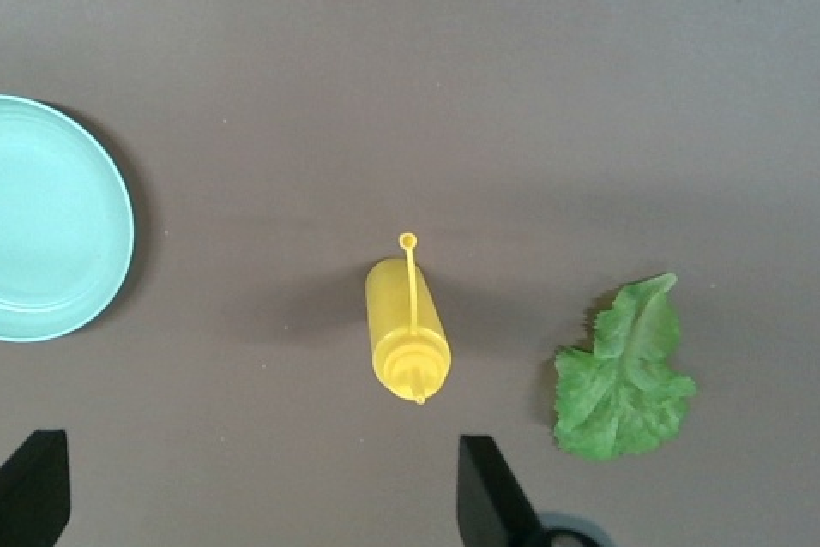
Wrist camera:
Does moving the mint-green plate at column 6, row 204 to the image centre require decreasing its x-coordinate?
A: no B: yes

A

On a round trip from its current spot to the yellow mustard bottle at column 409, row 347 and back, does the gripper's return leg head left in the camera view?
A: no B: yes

B

